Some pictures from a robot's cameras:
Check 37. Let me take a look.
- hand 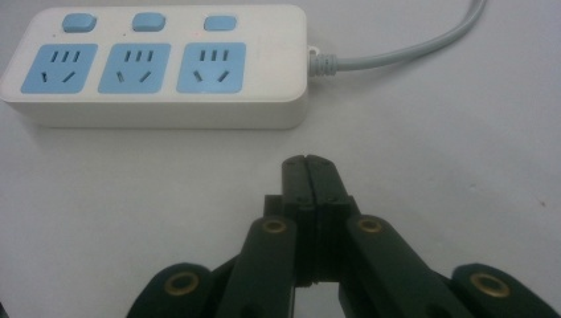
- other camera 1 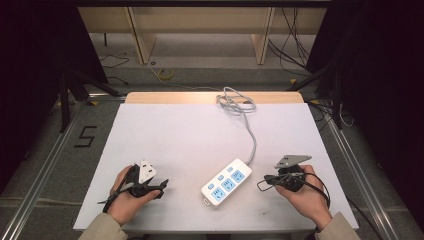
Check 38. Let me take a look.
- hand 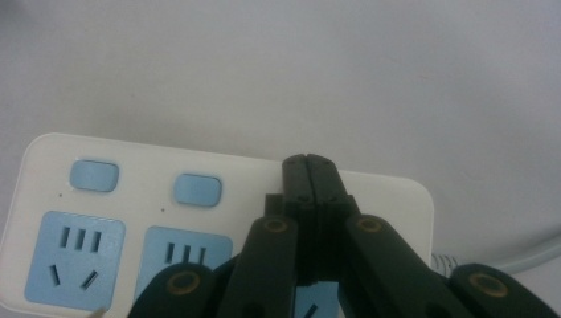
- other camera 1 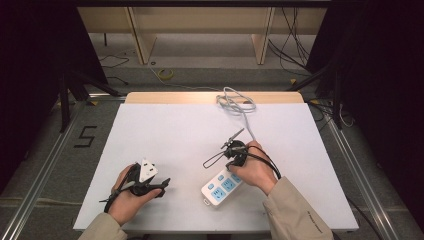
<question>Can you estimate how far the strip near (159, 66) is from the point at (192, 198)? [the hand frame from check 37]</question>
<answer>around 7.3cm</answer>
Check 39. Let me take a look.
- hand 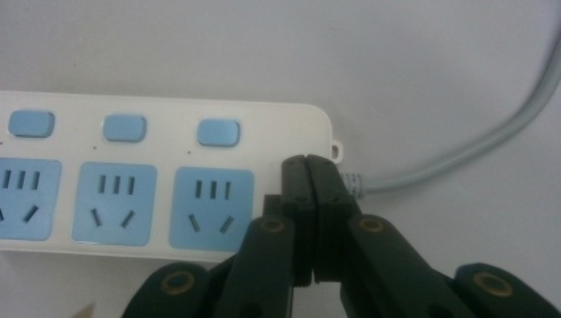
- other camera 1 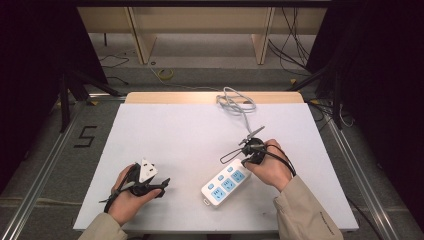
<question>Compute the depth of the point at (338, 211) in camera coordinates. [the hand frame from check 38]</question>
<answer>around 7.7cm</answer>
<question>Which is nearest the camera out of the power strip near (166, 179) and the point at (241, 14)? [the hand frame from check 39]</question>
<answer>the power strip near (166, 179)</answer>
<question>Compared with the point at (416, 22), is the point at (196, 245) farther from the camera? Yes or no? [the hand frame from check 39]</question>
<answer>no</answer>
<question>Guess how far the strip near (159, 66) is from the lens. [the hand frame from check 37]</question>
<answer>around 15.4cm</answer>
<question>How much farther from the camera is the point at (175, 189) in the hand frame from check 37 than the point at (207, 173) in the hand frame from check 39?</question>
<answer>3.4cm</answer>
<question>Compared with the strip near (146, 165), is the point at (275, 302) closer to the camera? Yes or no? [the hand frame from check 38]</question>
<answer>yes</answer>
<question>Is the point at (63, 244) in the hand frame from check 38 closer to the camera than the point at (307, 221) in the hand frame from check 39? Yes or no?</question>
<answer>no</answer>
